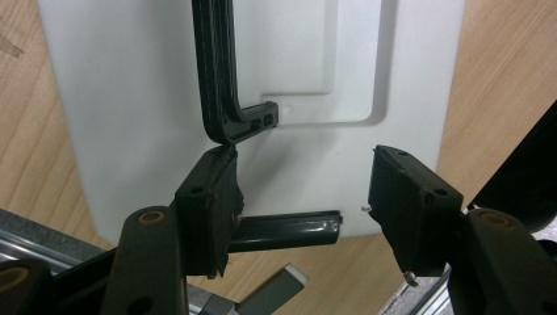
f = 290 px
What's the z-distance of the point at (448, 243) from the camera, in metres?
0.075m
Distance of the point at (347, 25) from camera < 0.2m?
yep
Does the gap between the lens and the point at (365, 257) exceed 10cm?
yep
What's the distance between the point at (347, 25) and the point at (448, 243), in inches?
3.8in
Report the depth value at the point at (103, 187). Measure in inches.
5.2in
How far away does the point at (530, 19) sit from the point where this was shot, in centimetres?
15.6cm
